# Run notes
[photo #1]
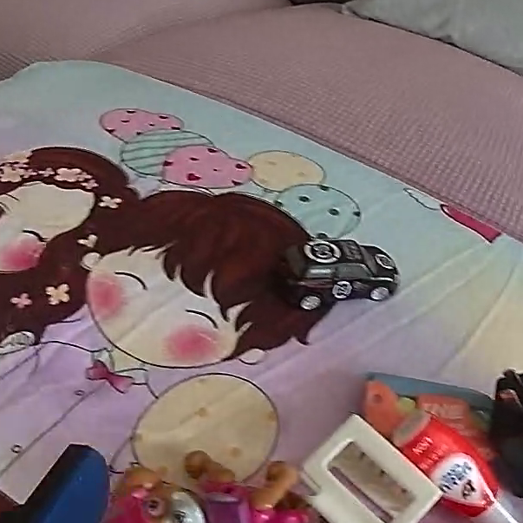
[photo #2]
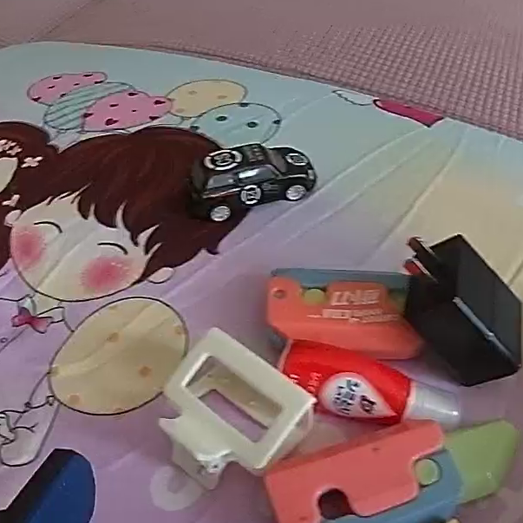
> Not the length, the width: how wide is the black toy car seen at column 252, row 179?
About 3 centimetres.
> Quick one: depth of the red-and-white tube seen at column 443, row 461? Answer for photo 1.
About 21 centimetres.
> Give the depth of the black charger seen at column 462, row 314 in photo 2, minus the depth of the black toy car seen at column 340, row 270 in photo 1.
-9 centimetres.
